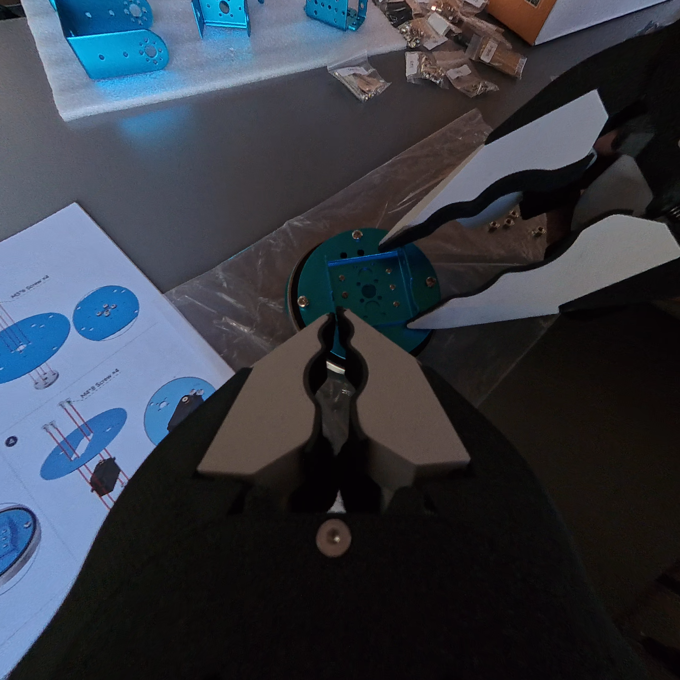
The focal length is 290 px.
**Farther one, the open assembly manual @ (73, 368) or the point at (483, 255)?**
The point at (483, 255).

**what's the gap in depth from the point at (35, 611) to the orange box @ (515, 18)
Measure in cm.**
17.6 cm.

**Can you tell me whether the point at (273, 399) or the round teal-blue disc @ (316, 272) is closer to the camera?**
The point at (273, 399).

